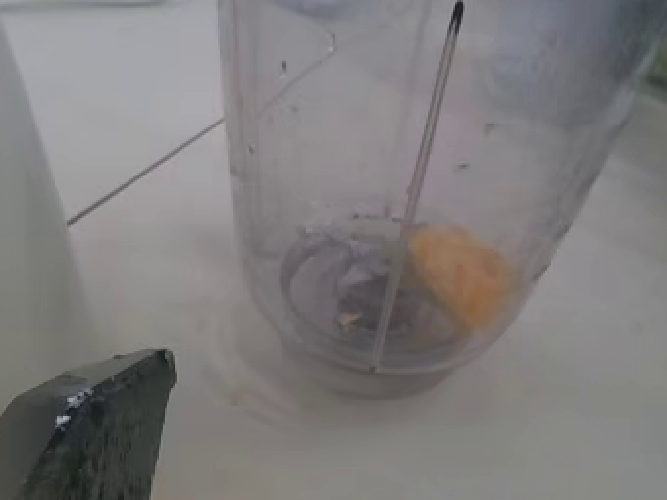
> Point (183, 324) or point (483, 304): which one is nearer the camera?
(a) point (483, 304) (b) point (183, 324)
a
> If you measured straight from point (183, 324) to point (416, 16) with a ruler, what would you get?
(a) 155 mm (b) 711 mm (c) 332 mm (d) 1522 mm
a
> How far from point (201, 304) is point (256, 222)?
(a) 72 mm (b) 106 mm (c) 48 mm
a
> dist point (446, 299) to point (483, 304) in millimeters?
13 mm.
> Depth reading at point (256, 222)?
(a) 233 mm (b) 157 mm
a
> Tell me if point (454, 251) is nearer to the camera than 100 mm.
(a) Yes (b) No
b
